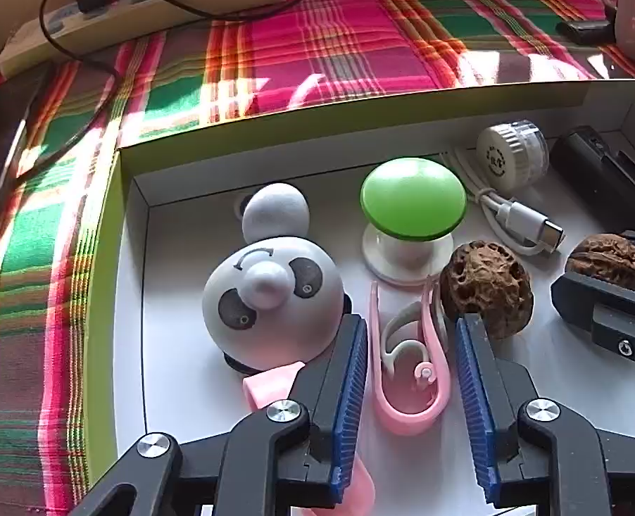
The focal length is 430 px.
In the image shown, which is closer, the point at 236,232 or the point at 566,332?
the point at 566,332

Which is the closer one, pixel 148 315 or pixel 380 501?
pixel 380 501

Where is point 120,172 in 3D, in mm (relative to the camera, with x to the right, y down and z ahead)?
(-76, -30, 150)

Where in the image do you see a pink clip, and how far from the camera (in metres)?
(410,373), 0.118 metres

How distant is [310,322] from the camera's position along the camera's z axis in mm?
129

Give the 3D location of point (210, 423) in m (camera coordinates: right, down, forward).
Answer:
(-0.036, 0.052, 0.129)

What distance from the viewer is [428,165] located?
13.7 cm

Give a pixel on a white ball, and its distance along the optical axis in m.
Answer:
[274, 212], 0.142 m

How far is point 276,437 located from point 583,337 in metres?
0.112

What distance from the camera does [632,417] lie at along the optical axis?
0.359ft

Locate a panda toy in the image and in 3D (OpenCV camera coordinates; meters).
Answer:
[269, 294], at (-0.014, 0.011, 0.127)

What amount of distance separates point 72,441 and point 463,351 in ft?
0.447

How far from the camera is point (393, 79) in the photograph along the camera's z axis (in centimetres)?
21.7

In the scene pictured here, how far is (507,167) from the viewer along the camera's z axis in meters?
0.150

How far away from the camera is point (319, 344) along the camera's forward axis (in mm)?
131

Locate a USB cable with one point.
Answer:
[522,217]

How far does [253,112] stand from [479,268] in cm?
14.0

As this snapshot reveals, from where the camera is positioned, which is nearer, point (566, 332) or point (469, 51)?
point (566, 332)

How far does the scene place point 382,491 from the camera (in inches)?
4.44

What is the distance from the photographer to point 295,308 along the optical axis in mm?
128
